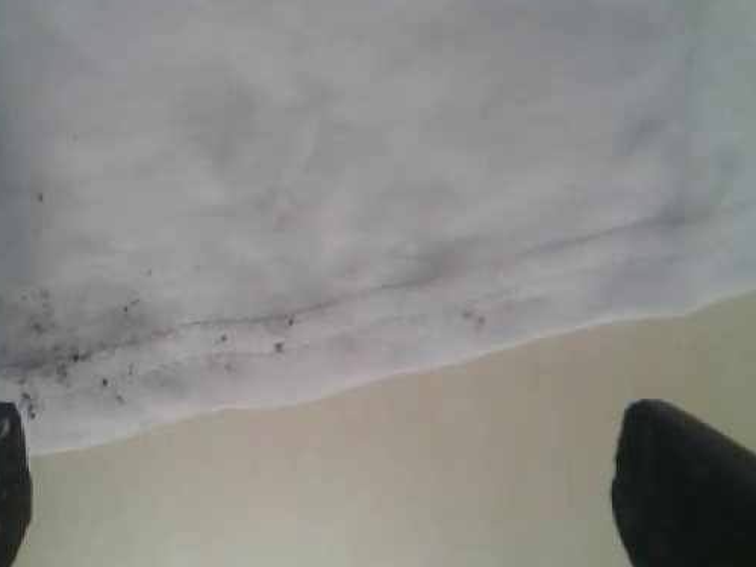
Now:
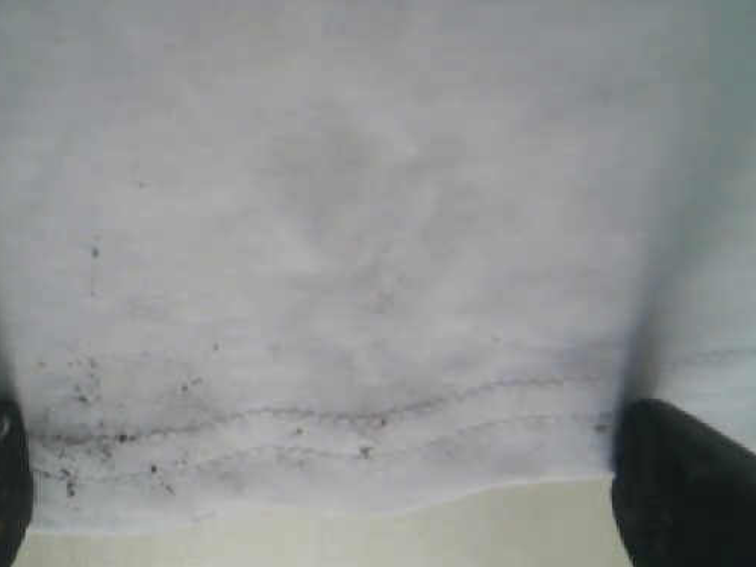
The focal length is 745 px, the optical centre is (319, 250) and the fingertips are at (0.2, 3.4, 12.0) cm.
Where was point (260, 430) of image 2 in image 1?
[191, 342]
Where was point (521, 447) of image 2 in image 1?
[408, 339]
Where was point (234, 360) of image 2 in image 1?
[165, 281]
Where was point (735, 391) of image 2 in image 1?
[569, 276]
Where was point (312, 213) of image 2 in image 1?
[218, 153]
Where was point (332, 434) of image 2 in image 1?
[251, 337]
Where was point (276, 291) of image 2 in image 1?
[194, 221]
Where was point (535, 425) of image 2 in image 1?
[417, 319]
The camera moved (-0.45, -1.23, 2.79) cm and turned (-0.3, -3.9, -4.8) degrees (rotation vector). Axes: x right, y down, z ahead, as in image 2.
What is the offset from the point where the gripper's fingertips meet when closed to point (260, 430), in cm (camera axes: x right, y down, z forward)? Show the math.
Same point in image 1: (191, 342)
Lens distortion: small
With the camera's turn undone = (191, 342) rotated by (0.3, 3.9, 4.8) degrees = (236, 328)
Shift in y = 328 - 430 = -102 px
Pixels from centre = 328 - 250 = 78 px
Depth = (focal length * move down - pixels from centre * move ahead) / shift = (745 * (-1.23) - 78 * 2.79) / (-102) = (-916.35 - 217.62) / (-102) = -1133.97 / (-102) = 11.1 cm
Right of the camera = (x - centre x) * depth / focal length = (260 - 319) * 11.1 / 745 = -0.9 cm
Down from the camera = (y - centre y) * depth / focal length = (430 - 250) * 11.1 / 745 = 2.7 cm
Offset = (right, down, depth) - fingertips = (-0.9, 2.7, 11.1) - (0.2, 3.4, 12.0) = (-1.1, -0.7, -0.9) cm
If I closed now, would that point be between the fingertips? yes
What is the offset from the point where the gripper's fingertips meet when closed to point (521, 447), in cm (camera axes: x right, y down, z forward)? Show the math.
Same point in image 1: (408, 339)
Lens distortion: small
With the camera's turn undone = (408, 339) rotated by (0.3, 3.9, 4.8) degrees = (452, 345)
Shift in y = 345 - 447 = -102 px
Pixels from centre = 345 - 250 = 95 px
Depth = (focal length * move down - pixels from centre * move ahead) / shift = (745 * (-1.23) - 95 * 2.79) / (-102) = (-916.35 - 265.05) / (-102) = -1181.4 / (-102) = 11.6 cm
Right of the camera = (x - centre x) * depth / focal length = (521 - 319) * 11.6 / 745 = 3.1 cm
Down from the camera = (y - centre y) * depth / focal length = (447 - 250) * 11.6 / 745 = 3.1 cm
Offset = (right, down, depth) - fingertips = (3.1, 3.1, 11.6) - (0.2, 3.4, 12.0) = (2.9, -0.3, -0.4) cm
If I closed now, would that point be between the fingertips? maybe
